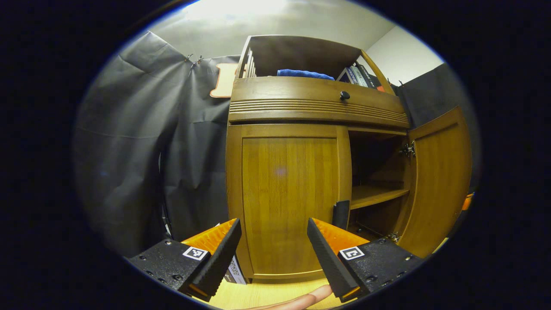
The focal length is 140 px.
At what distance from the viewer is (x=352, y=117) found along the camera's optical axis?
27.5 cm

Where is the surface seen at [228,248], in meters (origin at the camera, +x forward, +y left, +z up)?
(0.090, 0.040, -0.090)

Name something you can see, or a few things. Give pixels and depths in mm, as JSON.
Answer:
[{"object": "dark handle", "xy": [340, 213], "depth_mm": 225}, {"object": "shelf", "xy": [376, 196], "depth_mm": 304}, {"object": "brown wooden shoe cabinet", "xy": [316, 105], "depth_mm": 278}, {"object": "blue cloth", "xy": [305, 73], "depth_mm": 321}]

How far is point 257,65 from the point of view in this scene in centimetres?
58.1

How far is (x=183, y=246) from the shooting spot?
63 millimetres

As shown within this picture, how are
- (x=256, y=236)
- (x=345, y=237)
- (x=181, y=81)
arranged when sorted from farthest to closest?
(x=181, y=81) → (x=256, y=236) → (x=345, y=237)

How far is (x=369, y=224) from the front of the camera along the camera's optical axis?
1.546 ft

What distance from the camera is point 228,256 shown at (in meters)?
0.083

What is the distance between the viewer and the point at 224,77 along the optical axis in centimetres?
65.0

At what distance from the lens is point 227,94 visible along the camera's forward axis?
0.652 meters

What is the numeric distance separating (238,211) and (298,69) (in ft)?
2.600

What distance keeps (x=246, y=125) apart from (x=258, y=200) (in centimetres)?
17.4

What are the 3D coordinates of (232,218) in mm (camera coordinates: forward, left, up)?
(249, 87, -141)

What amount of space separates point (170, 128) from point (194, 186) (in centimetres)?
32.9

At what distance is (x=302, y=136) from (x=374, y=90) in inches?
12.46

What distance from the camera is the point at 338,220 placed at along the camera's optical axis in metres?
0.225

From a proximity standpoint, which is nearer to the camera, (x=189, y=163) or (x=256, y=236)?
(x=256, y=236)

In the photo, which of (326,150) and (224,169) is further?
(224,169)
